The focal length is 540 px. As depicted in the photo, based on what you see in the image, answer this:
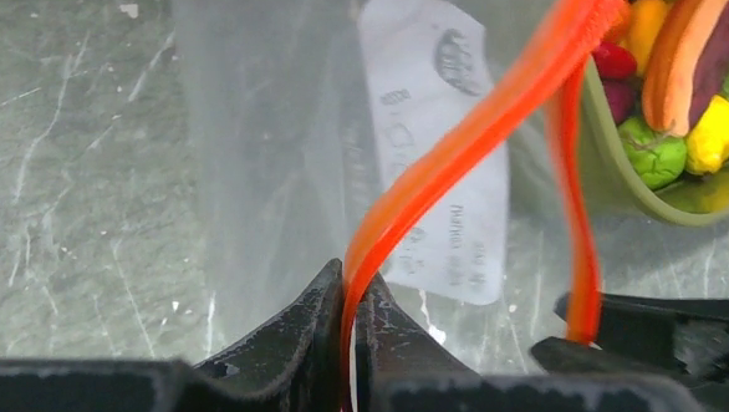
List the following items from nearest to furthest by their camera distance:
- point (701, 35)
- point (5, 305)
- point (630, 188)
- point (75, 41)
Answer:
point (630, 188) < point (5, 305) < point (75, 41) < point (701, 35)

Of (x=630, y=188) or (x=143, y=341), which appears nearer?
(x=630, y=188)

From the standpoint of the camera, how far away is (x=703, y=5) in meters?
0.435

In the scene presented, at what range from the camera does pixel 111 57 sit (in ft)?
1.289

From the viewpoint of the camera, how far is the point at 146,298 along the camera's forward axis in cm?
38.4

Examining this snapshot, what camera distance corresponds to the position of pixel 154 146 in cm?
39.7

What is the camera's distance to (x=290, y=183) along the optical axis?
16.85 inches

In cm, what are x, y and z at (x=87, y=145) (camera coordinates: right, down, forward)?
(-19.6, -4.3, 38.2)

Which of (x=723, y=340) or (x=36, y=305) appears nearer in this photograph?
(x=723, y=340)

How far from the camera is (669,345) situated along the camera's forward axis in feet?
0.722

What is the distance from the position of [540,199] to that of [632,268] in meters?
0.131

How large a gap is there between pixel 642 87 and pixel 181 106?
36.9 centimetres

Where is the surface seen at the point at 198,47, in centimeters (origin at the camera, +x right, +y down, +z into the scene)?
(-12.8, -12.2, 41.5)

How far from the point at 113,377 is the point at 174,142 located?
1.286 ft

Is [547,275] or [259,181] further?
[547,275]

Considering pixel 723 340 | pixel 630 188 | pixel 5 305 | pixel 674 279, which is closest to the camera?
pixel 723 340

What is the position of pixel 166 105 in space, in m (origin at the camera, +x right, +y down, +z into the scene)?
(-0.148, -0.075, 0.403)

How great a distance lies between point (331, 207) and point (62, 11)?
242 mm

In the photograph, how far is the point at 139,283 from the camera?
38.4cm

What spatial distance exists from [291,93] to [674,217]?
0.292 metres

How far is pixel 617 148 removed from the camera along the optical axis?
12.79 inches

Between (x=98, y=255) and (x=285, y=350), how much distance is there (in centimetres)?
34.0

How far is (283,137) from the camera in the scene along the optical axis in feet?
1.409
